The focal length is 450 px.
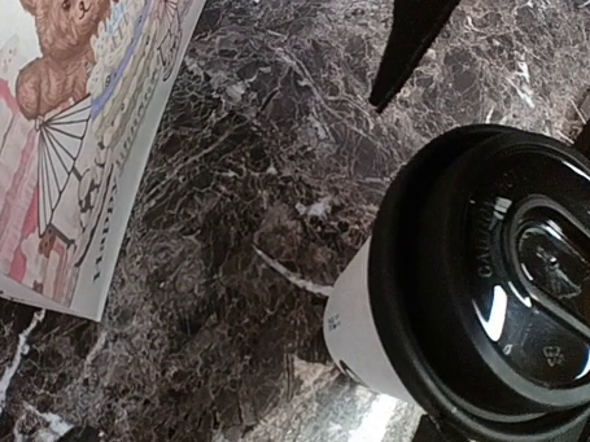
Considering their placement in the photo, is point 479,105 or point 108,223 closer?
point 108,223

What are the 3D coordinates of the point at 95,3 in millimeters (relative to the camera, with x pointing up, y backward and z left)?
(66, -113, 59)

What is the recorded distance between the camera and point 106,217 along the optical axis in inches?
6.69

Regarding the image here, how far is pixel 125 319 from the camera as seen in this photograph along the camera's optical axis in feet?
0.61

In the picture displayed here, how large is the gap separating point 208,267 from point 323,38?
0.16 m

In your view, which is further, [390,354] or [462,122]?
[462,122]

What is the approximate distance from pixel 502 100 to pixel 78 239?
0.891ft

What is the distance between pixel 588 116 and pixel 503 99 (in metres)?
0.09

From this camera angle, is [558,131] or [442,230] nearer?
[442,230]

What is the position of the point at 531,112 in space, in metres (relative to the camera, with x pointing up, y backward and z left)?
(0.075, -0.279, -0.168)

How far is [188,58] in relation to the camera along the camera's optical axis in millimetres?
241

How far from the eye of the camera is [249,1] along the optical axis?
265mm

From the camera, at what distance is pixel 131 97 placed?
170 millimetres

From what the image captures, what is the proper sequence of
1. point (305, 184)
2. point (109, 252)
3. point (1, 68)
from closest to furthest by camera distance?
point (1, 68) → point (109, 252) → point (305, 184)

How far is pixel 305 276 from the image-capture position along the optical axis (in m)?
0.21

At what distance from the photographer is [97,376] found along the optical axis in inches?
6.94

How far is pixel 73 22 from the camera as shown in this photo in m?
0.10

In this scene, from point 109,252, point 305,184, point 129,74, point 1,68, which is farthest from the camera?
point 305,184

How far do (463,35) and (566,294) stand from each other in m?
0.25

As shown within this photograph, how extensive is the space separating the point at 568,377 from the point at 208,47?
0.24 m

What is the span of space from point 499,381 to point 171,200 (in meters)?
0.17

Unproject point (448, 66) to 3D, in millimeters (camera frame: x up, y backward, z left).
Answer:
(102, -276, -104)

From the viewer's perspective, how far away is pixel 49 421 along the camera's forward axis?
164 millimetres
